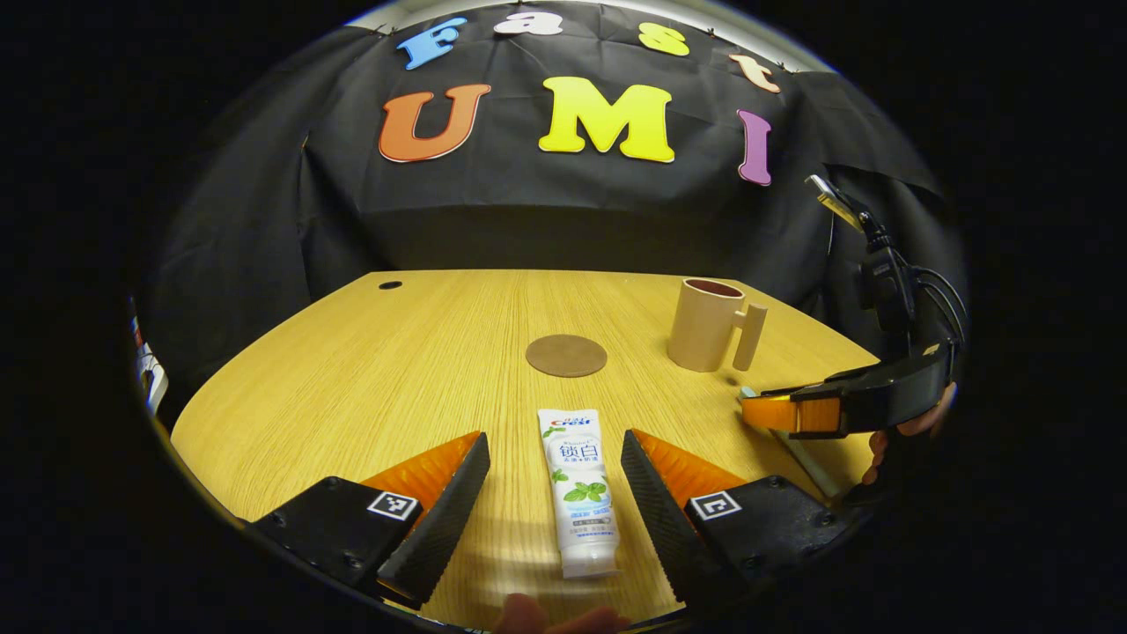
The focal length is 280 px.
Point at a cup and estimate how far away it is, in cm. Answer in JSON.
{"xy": [709, 323], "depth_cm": 26.3}
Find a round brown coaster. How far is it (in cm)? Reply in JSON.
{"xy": [565, 354], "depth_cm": 31.9}
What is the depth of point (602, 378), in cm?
28.1
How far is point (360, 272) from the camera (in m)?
0.618
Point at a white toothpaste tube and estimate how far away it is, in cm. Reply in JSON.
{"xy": [578, 489], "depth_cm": 13.9}
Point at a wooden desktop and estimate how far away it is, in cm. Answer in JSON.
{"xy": [369, 379], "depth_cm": 24.2}
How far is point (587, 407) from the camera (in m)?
0.239
